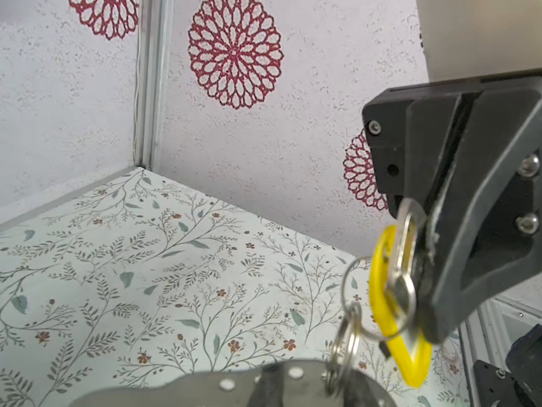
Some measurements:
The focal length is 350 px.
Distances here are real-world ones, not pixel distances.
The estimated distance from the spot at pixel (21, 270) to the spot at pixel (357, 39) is 61.4 cm.
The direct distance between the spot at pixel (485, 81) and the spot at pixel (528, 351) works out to 39.4 cm.
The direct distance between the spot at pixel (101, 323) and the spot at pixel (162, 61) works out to 51.9 cm.
